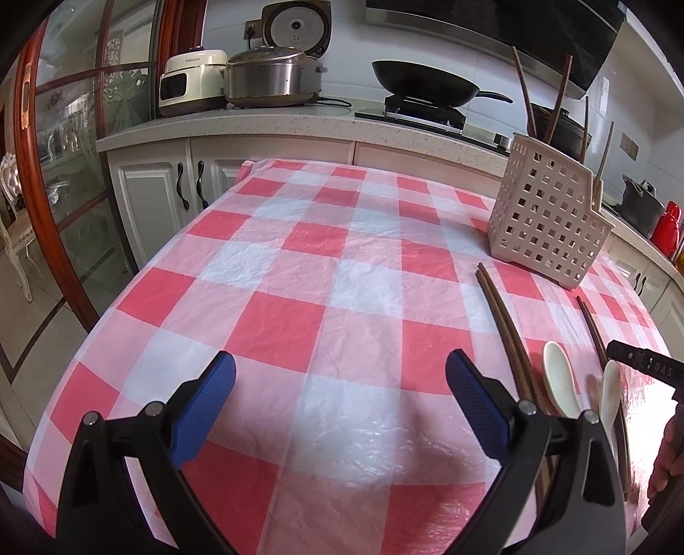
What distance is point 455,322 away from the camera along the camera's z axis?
0.627ft

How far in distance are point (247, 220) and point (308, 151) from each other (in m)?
0.265

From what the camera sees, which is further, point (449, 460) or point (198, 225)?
point (198, 225)

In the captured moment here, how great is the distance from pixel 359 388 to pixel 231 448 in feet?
0.262

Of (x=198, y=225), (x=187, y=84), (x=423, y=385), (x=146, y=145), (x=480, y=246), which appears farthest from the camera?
(x=187, y=84)

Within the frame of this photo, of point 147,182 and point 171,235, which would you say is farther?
point 171,235

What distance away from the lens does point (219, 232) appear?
252mm

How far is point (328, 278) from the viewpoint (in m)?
0.215

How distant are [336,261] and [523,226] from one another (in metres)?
0.210

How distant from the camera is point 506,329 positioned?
18.5 centimetres

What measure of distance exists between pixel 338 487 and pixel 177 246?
248 mm

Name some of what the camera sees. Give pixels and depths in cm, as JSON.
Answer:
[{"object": "basket", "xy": [552, 222], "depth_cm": 21.7}, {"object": "kitchen counter", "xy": [299, 124], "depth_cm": 41.6}, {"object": "wok", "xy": [423, 83], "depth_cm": 49.1}]

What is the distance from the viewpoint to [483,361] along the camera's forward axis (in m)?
0.164

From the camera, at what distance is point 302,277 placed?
0.699ft

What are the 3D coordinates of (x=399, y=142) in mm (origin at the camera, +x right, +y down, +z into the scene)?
(102, -244, 411)

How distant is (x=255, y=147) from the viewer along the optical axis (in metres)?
0.469

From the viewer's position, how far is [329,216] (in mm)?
298

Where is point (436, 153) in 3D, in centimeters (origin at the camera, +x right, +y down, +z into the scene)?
(17.0, -22.9, 41.0)
